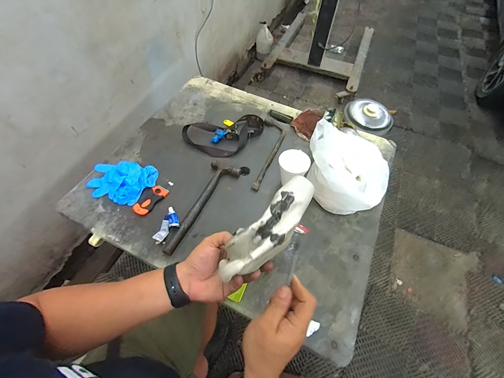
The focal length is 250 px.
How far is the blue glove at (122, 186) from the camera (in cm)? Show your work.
Opposite edges: (93, 170), (155, 183)
Physical size ≈ 17.1 cm
Size in the image = sqrt((155 - 93)^2 + (183 - 170)^2) = 63 px
Depth = focal length * physical size / size in the image = 250 * 17.1 / 63 = 67.9 cm
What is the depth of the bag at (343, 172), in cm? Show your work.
Opposite edges: (331, 123), (331, 213)
Physical size ≈ 23.0 cm
Size in the image = 213 - 123 = 90 px
Depth = focal length * physical size / size in the image = 250 * 23.0 / 90 = 63.9 cm
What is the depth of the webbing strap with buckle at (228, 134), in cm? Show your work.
Opposite edges: (182, 138), (264, 125)
Physical size ≈ 26.1 cm
Size in the image = sqrt((264 - 182)^2 + (138 - 125)^2) = 83 px
Depth = focal length * physical size / size in the image = 250 * 26.1 / 83 = 78.6 cm
